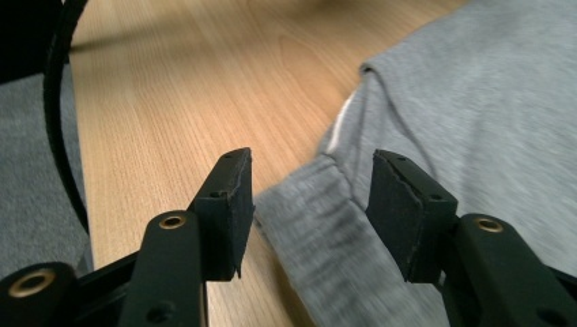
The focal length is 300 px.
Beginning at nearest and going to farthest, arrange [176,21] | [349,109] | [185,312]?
[185,312] < [349,109] < [176,21]

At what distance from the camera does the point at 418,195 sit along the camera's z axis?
0.07 meters

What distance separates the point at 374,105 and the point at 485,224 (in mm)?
94

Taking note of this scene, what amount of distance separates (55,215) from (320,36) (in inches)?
38.47

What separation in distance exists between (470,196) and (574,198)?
0.136 feet

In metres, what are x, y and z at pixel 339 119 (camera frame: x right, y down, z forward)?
(0.025, -0.021, 0.142)

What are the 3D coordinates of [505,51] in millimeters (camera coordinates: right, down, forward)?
(137, -71, 185)

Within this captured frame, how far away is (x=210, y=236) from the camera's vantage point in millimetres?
73

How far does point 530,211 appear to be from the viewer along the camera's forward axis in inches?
4.99

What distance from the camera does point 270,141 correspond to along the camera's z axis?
15.6cm

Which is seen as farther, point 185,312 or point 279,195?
point 279,195

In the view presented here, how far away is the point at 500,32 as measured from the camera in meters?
0.20

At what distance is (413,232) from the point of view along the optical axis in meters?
0.07

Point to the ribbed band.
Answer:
(320,225)

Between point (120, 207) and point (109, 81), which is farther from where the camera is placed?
point (109, 81)

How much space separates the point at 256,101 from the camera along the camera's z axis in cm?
17.2

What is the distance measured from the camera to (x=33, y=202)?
87.6cm

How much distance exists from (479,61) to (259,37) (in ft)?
0.47
